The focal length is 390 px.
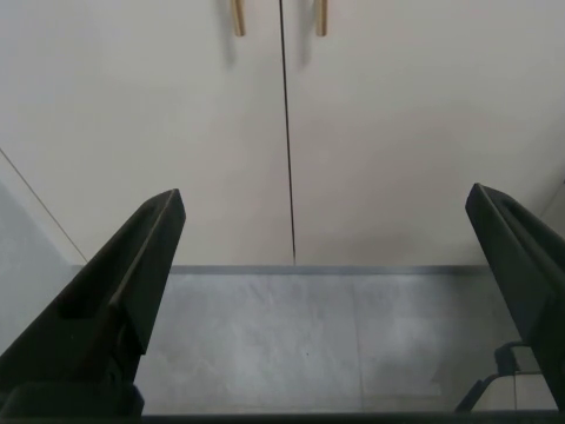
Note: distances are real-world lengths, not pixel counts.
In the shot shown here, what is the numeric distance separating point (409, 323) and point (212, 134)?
50.3 cm

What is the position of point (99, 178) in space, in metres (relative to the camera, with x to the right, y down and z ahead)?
(-0.251, -0.046, 0.539)

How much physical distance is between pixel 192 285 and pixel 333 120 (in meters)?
0.483

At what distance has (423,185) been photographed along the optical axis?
52.5 centimetres

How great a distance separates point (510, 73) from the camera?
1.306 feet

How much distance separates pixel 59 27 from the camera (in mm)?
386

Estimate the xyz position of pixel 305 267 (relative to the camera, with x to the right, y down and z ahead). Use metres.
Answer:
(0.047, 0.113, 0.779)

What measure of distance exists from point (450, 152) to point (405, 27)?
0.179 meters

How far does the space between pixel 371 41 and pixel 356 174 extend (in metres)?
0.180

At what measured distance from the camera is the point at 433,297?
74.5 centimetres

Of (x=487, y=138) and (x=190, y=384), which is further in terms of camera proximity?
(x=190, y=384)

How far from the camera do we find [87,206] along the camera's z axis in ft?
1.920

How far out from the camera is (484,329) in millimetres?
698

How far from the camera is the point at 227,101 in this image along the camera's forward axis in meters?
0.439

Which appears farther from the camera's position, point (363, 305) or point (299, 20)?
point (363, 305)

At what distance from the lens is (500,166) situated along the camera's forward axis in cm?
49.5

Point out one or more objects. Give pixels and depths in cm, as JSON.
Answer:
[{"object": "shut cabinet doors", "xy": [290, 118], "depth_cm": 45.2}]
